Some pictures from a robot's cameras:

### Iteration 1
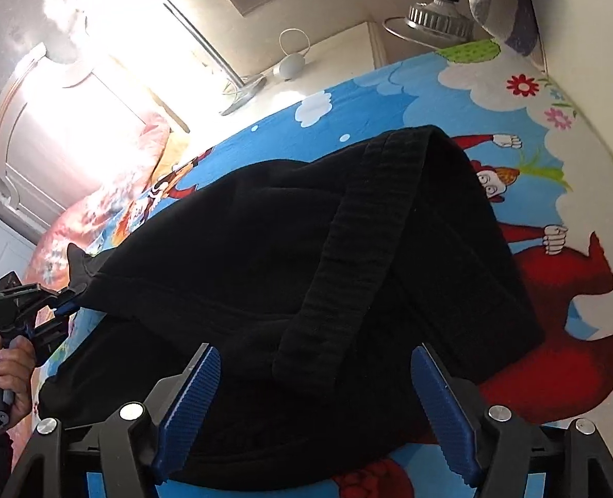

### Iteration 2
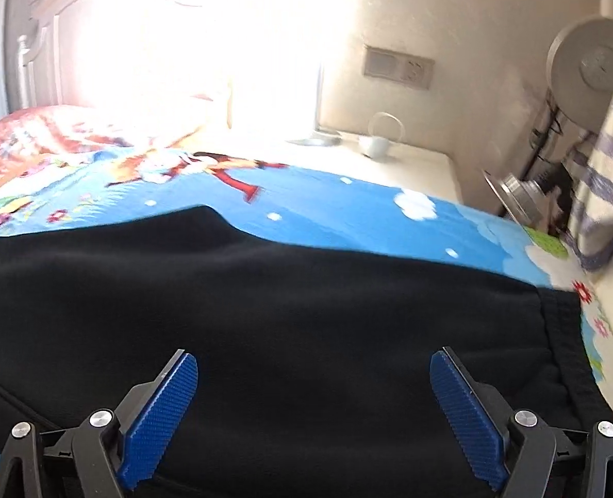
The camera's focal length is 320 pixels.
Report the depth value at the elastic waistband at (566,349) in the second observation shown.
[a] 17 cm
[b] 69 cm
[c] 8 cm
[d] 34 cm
[a]
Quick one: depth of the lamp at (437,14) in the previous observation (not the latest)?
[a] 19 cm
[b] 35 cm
[b]
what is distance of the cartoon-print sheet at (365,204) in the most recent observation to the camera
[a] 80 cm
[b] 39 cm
[b]
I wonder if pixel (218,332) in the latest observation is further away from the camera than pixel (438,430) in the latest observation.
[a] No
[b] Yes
[b]
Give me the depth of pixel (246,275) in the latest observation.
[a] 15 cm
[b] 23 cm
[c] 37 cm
[b]
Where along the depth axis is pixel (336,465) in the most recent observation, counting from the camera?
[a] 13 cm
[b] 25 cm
[a]
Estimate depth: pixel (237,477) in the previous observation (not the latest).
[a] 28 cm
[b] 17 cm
[b]
